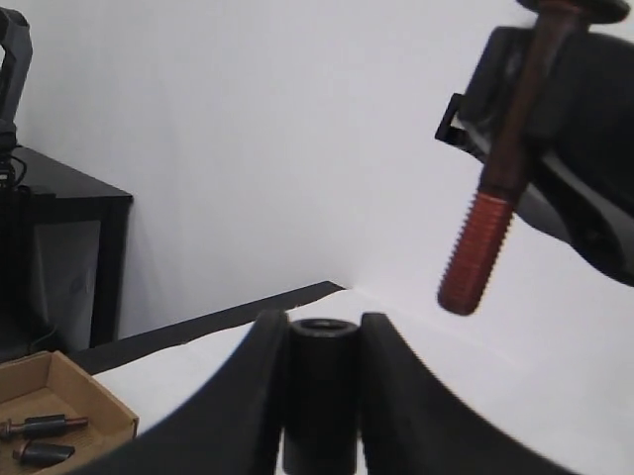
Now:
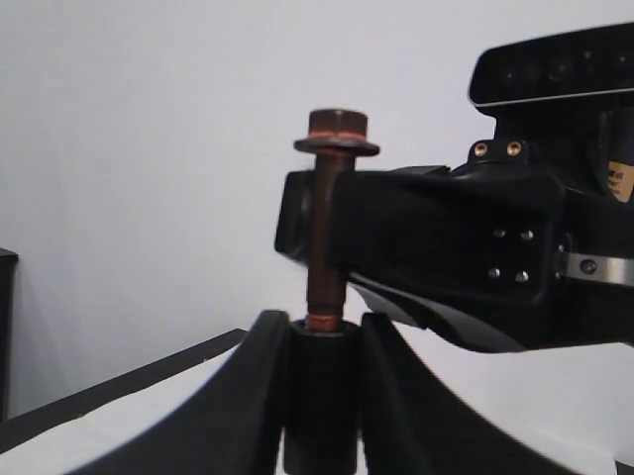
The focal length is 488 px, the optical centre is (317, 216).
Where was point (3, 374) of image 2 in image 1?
[116, 302]
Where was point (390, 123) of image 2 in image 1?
hidden
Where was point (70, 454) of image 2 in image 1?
[174, 375]
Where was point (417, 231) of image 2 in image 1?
moved
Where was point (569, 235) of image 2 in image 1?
moved
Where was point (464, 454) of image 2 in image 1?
on the gripper
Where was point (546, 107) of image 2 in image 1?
moved
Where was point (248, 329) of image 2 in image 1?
[337, 282]
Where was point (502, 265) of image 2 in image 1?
moved
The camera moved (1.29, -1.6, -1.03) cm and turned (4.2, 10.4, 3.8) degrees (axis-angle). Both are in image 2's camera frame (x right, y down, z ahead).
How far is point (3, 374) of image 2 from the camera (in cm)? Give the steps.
In image 1: (116, 302)
Lens distortion: small
With the camera's turn undone = (116, 302) rotated by (-4.2, -10.4, -3.8) degrees = (6, 368)
Parallax in y = 368 - 374 = -6 px, too small to triangulate
Depth: about 137.1 cm
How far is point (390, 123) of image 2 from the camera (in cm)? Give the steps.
In image 1: hidden, so can't triangulate
Depth: about 78.7 cm
